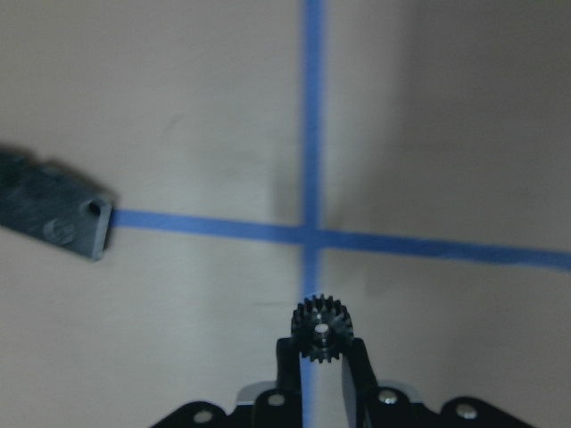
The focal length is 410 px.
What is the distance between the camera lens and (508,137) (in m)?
0.180

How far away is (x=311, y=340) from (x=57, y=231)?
5.86 inches

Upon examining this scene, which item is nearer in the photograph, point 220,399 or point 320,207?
point 320,207

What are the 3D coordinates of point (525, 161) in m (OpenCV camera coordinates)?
(0.104, -0.023, 0.181)

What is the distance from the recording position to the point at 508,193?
0.187 m

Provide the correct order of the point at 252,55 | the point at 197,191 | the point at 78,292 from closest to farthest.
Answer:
the point at 252,55 < the point at 197,191 < the point at 78,292

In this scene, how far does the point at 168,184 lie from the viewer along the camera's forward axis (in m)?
0.207

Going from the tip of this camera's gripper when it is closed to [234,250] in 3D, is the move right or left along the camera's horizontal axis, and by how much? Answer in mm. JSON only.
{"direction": "left", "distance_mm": 40}

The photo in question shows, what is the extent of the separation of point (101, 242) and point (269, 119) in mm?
109

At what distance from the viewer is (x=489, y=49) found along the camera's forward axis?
17.1 cm

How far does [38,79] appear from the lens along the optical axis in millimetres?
199

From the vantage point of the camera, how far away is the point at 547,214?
18.7cm

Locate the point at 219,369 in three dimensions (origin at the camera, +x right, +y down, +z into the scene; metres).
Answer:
(-0.039, 0.087, 0.229)

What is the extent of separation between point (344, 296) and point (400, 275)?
3.0cm

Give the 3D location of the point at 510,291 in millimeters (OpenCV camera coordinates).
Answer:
(106, 37, 198)

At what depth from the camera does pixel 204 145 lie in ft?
0.654

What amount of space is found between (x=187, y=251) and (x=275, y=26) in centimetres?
11.6

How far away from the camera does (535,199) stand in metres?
0.186

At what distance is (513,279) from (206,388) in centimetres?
17.3

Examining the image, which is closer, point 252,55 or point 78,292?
point 252,55

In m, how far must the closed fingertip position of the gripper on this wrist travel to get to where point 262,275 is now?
0.064

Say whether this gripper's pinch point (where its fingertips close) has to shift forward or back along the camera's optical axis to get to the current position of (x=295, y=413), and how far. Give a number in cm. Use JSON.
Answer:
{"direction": "back", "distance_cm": 5.2}

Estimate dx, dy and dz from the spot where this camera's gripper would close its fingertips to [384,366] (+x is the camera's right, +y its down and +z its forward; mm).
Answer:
(39, 23, 58)

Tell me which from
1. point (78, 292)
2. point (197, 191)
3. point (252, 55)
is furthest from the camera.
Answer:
point (78, 292)

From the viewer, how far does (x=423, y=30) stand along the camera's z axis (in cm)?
17.2

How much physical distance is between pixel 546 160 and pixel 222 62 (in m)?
0.150
